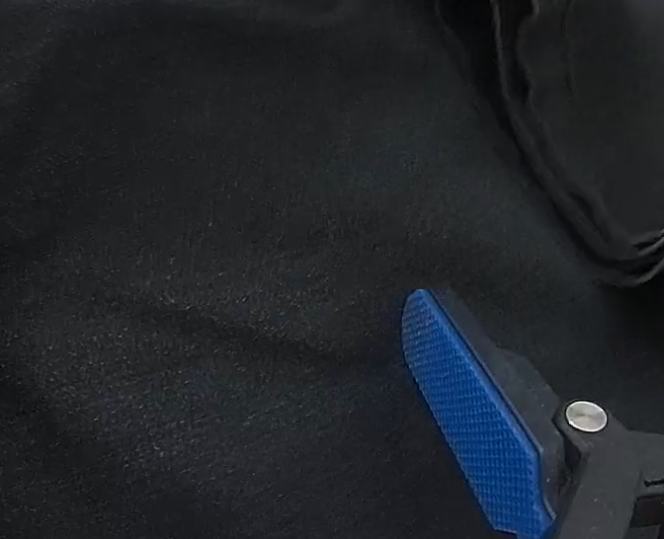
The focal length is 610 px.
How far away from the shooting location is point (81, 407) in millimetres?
105

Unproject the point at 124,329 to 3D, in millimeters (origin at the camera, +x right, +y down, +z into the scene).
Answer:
(-38, 12, 110)

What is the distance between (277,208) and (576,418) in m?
0.074

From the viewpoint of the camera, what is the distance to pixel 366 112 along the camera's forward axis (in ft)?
0.466

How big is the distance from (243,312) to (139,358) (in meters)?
0.022

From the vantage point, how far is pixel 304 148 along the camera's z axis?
0.132 meters

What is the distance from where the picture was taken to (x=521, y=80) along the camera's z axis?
16.8 centimetres

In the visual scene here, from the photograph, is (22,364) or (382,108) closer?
(22,364)

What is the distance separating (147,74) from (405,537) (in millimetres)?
113

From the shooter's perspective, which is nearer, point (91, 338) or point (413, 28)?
point (91, 338)

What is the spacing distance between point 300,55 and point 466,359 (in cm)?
8.1

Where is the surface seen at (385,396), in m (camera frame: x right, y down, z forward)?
(0.012, 0.027, 0.128)

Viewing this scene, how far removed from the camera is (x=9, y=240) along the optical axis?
0.103 m

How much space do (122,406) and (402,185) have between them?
0.078m

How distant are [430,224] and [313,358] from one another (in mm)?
42

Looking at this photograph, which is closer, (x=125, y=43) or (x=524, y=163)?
(x=125, y=43)

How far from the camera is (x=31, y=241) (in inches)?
4.14

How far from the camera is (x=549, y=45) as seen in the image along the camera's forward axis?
172 mm

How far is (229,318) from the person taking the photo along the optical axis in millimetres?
119

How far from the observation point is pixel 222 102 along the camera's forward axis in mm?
126

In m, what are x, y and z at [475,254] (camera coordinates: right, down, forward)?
(0.035, -0.003, 0.147)
